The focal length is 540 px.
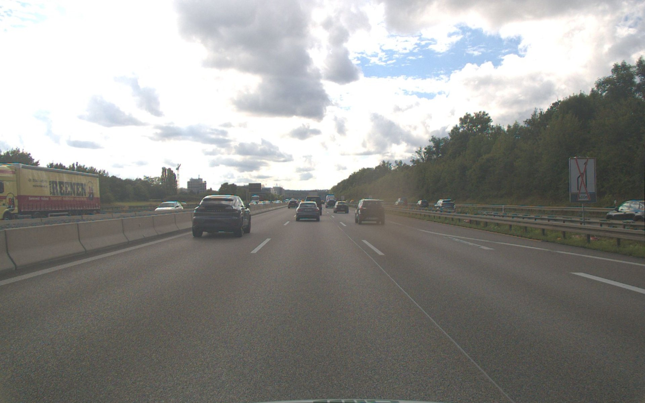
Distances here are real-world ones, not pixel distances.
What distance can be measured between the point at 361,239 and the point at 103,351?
1636cm

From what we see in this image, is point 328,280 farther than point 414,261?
No

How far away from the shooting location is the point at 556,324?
681 centimetres

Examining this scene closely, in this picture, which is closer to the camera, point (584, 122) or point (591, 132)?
point (591, 132)

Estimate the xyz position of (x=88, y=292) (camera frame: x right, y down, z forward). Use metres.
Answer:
(-3.87, 1.44, 8.76)

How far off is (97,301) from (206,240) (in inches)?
480

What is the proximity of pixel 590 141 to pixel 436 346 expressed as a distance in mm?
59215

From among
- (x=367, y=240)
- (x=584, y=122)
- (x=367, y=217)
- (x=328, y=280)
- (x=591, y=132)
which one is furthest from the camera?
(x=584, y=122)

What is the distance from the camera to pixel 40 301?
25.8ft

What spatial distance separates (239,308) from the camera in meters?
7.65

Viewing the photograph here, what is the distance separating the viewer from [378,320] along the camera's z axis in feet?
22.6

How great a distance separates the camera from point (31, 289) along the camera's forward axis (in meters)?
9.05

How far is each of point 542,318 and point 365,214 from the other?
2758cm

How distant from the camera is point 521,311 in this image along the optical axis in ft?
24.9

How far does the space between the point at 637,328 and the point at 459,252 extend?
9910 mm

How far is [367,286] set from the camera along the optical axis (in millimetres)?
9614

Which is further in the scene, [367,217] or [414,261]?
[367,217]

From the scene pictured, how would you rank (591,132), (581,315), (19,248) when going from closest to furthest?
(581,315) < (19,248) < (591,132)

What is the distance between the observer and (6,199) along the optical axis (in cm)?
3404

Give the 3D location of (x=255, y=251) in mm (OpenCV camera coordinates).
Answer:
(-2120, 1493, 15894)

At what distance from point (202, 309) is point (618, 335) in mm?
5258

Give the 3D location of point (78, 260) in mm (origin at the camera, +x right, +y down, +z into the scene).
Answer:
(-6073, 1448, 13233)

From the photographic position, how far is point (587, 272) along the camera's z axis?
39.1 ft
